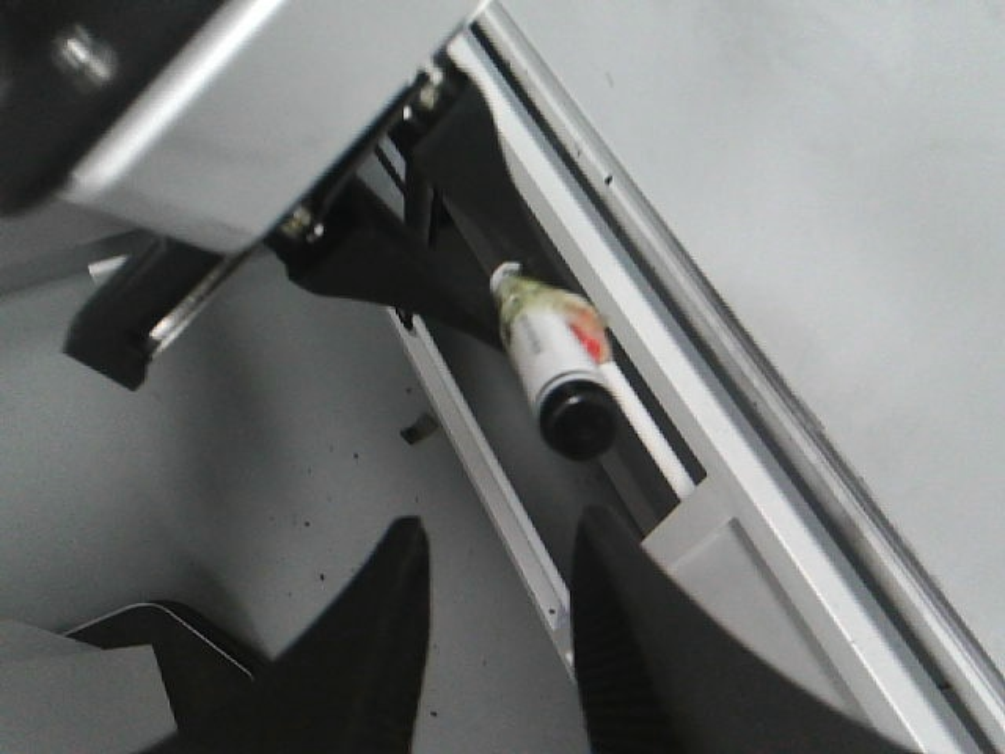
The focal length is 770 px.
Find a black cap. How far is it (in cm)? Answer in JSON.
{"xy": [577, 420], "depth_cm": 13.5}
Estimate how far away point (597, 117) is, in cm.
31.5
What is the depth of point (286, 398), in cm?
118.7
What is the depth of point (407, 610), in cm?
8.6
